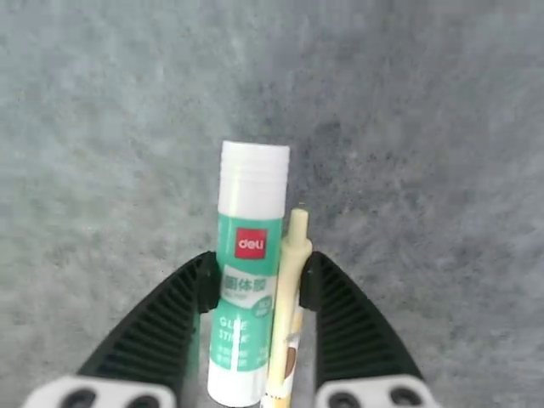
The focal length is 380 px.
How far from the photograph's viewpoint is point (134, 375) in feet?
0.26

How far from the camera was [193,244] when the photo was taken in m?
0.16

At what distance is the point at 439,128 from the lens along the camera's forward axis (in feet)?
0.46

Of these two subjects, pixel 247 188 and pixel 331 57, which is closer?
pixel 247 188

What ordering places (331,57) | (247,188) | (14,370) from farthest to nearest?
1. (14,370)
2. (331,57)
3. (247,188)

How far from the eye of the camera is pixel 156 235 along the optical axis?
0.16 metres

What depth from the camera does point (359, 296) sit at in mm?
108

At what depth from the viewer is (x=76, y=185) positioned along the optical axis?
0.16 m

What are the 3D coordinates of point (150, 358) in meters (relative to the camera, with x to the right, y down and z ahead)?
(-0.029, 0.034, 0.085)

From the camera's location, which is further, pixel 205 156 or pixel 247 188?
pixel 205 156

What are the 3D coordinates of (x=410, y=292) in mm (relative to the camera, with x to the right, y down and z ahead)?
(52, 35, 153)

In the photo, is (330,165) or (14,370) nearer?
(330,165)

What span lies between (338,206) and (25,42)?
0.14 meters

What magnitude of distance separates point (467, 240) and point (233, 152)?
0.10m

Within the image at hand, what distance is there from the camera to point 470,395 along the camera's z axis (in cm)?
15.9

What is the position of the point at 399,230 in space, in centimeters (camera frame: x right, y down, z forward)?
(4.7, 1.0, 14.9)

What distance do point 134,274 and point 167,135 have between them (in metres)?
0.06

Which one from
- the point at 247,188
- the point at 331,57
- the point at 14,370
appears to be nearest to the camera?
the point at 247,188

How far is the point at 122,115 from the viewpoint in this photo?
14.9 cm

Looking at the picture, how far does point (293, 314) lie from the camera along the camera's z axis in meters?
0.13

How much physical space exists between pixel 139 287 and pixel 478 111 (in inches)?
5.87

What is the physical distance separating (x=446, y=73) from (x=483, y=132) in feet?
0.08

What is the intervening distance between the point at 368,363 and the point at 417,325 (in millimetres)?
80
